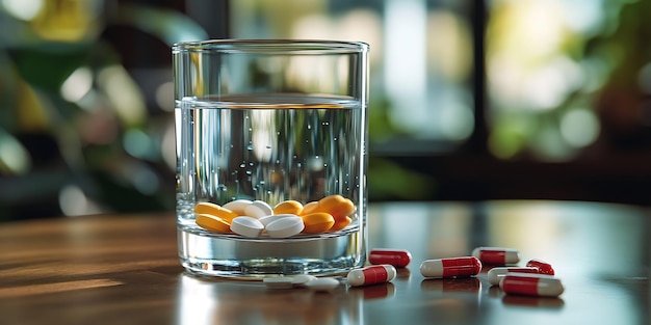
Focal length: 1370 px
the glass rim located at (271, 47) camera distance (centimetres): 50.3
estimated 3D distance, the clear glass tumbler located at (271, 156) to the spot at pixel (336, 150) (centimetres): 2.4
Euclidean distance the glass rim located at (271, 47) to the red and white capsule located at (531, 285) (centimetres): 12.9
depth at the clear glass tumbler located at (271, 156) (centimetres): 49.9
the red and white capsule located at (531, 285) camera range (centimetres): 46.6
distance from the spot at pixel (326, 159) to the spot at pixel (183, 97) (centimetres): 5.9
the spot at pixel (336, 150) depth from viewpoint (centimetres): 50.5
